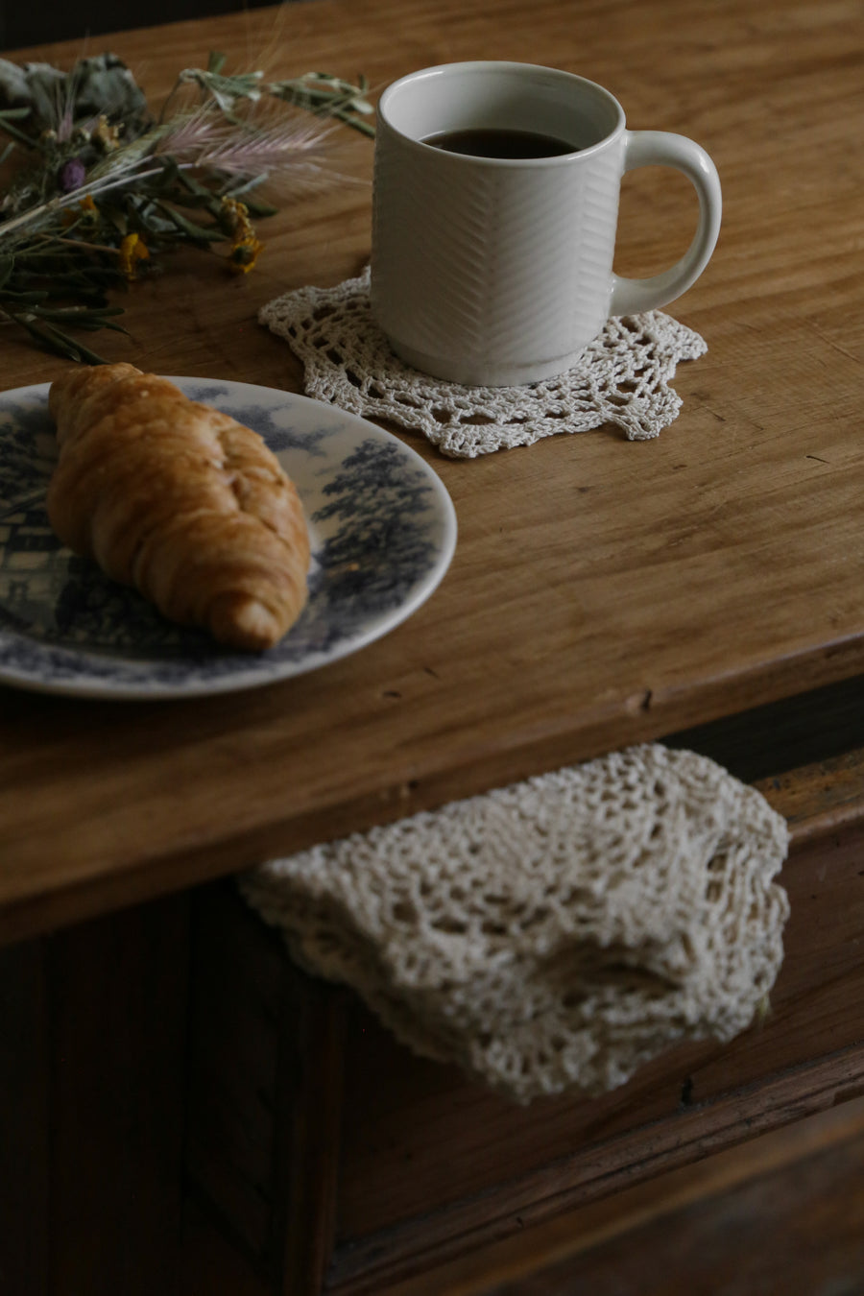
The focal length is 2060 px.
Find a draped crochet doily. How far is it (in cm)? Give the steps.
Position in the image: (551, 919)
Opposite edges: (290, 943), (784, 900)
Size in pixels = √((784 − 290)² + (943 − 900)²) = 496 px
True size ≈ 14.5 cm
Distance from the camera = focal length × true size / size in pixels = 2060 × 14.5 / 496 = 60.2 cm
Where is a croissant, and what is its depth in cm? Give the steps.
Position in the image: (179, 504)
Opposite edges: (58, 380), (293, 621)
Size in pixels = √((293 − 58)² + (621 − 380)²) = 337 px
True size ≈ 10.0 cm
Distance from the camera = focal length × true size / size in pixels = 2060 × 10.0 / 337 = 61.1 cm
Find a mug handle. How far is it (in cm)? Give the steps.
Position in the image: (705, 229)
Opposite edges: (657, 306), (684, 135)
Size in pixels = √((684 − 657)² + (306 − 135)²) = 173 px
True size ≈ 6.3 cm
Distance from the camera = focal length × true size / size in pixels = 2060 × 6.3 / 173 = 75.0 cm
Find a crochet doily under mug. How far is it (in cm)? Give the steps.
Position in the image: (483, 412)
Opposite edges: (262, 323), (678, 396)
Size in pixels = √((678 − 262)² + (396 − 323)²) = 422 px
True size ≈ 15.4 cm
Distance from the camera = focal length × true size / size in pixels = 2060 × 15.4 / 422 = 75.2 cm
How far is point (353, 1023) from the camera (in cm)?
63.9
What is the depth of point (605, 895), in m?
0.59
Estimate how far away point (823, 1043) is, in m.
0.77
